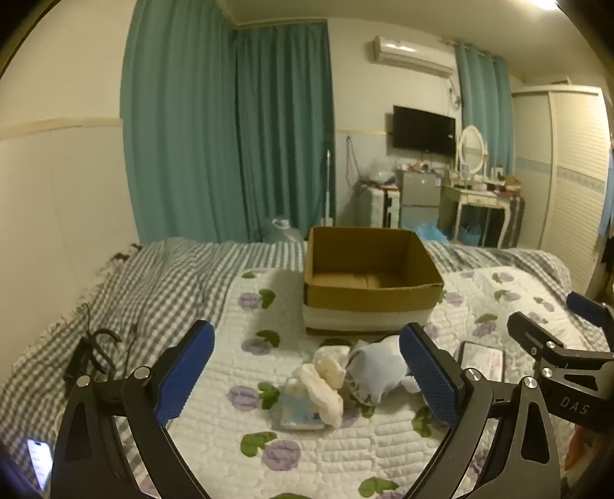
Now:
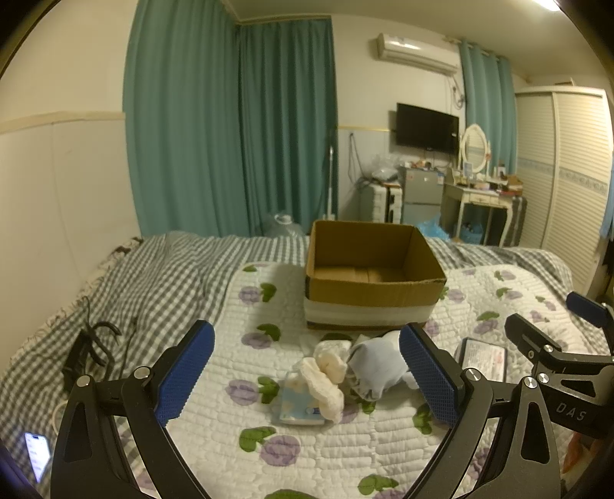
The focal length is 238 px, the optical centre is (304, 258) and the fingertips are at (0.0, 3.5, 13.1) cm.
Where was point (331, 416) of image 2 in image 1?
[331, 421]
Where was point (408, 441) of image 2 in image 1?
[408, 444]
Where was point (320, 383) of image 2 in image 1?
[320, 389]
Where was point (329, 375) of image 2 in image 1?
[329, 380]
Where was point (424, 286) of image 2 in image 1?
[422, 291]
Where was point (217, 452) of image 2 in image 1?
[219, 458]
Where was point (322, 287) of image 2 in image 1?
[321, 293]
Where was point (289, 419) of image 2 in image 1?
[289, 424]
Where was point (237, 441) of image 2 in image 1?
[238, 447]
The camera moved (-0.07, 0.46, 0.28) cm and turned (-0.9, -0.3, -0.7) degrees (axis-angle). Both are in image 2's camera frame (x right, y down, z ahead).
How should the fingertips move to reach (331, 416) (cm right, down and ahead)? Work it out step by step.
Same point in image 1: (331, 421)
Lens distortion: too large to triangulate
Estimated depth ≈ 21.9 cm
Right of the camera ≈ 2.9 cm
Down from the camera ≈ 17.5 cm
From the fingertips = (right, down, depth) − fingertips = (2.9, 17.5, 21.9) − (0.0, 3.5, 13.1) = (2.9, 14.0, 8.8) cm
Would closing now pinch that exact spot? no
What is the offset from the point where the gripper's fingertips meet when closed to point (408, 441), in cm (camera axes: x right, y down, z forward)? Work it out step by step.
Same point in image 1: (408, 444)
Lens distortion: too large to triangulate
Estimated depth ≈ 19.4 cm
Right of the camera ≈ 12.1 cm
Down from the camera ≈ 21.3 cm
From the fingertips = (right, down, depth) − fingertips = (12.1, 21.3, 19.4) − (0.0, 3.5, 13.1) = (12.1, 17.8, 6.3) cm
Would closing now pinch that exact spot? no
